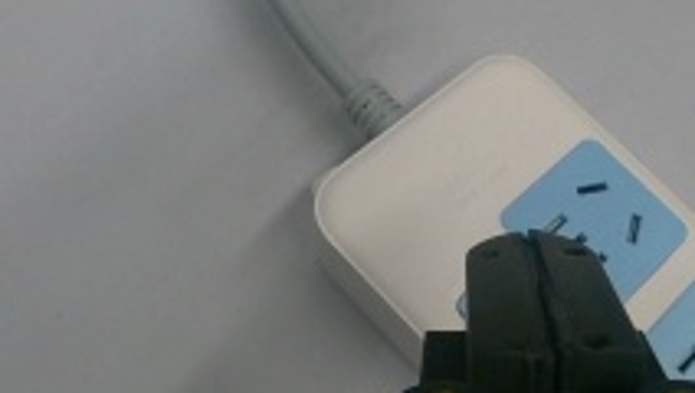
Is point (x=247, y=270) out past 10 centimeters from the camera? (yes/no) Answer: yes
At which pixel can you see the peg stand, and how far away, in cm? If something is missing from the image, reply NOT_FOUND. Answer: NOT_FOUND
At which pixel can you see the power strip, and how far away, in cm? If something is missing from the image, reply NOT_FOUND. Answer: (x=660, y=260), 16 centimeters
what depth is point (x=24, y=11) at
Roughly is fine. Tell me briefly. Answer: Roughly 22 centimeters.
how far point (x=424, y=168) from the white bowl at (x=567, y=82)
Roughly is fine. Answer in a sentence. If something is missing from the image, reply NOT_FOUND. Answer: NOT_FOUND
